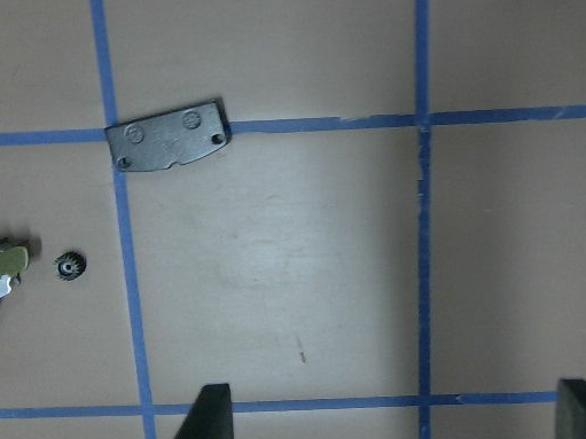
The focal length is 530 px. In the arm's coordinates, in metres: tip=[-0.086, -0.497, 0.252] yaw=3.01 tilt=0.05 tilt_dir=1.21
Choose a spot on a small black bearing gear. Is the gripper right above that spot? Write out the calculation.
Small black bearing gear: pixel (69, 265)
Going straight down, the gripper lands at: (371, 218)
Gap right in the image ≈ -0.246 m
Gap up in the image ≈ -0.034 m
Image right, in the arm's axes = (cos(yaw), sin(yaw)) = (cos(3.01), sin(3.01)) = (-0.991, 0.131)
Image up, in the arm's axes = (-sin(yaw), cos(yaw)) = (-0.131, -0.991)
Move = gap right · image right + gap up · image up = -0.246 · (-0.991, 0.131) + (-0.034) · (-0.131, -0.991) = (0.248, 0.001) m
New position = tip + move = (-0.086, -0.497) + (0.248, 0.001) = (0.162, -0.496) m
Distance to move = √(0.248² + 0.001²) = 0.248 m
Lined up (within 0.02 m)? 0.248 ≥ 0.02, so no
